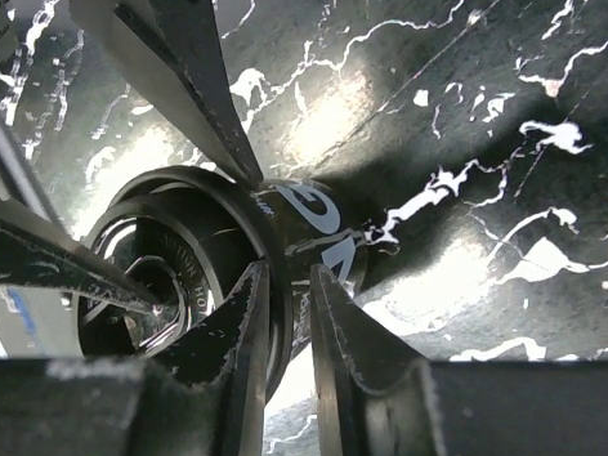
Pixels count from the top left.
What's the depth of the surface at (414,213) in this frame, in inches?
8.7
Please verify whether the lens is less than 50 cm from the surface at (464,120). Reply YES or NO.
YES
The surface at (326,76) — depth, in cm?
23.0
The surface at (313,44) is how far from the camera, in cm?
23.0
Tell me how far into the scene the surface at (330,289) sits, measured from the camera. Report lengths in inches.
4.7
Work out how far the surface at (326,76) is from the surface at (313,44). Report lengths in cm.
1.6
